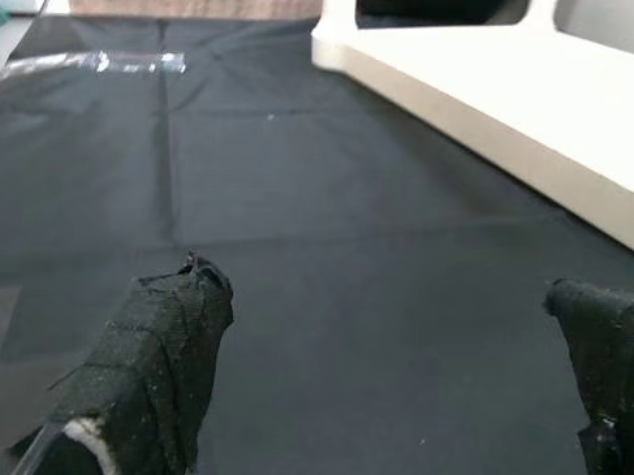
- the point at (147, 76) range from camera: 20.3 in.
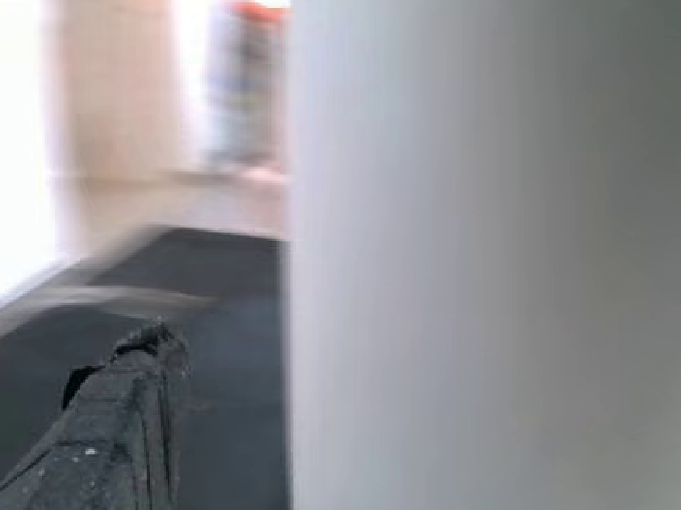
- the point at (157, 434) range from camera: 3.2 in.
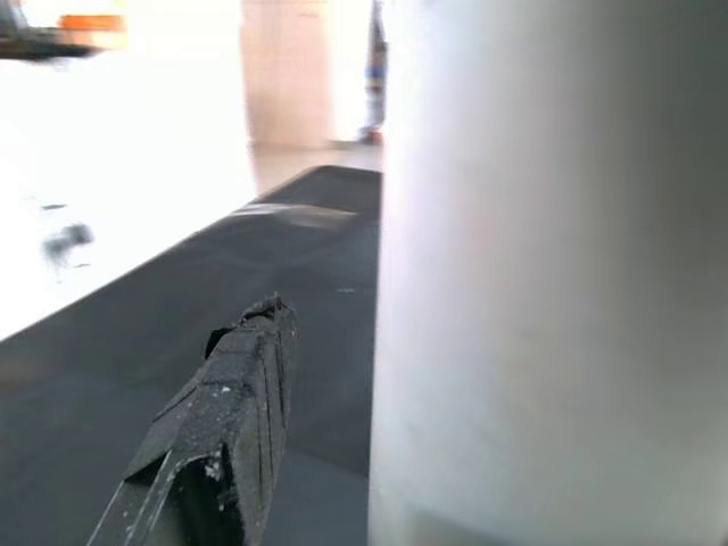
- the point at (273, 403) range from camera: 3.2 in.
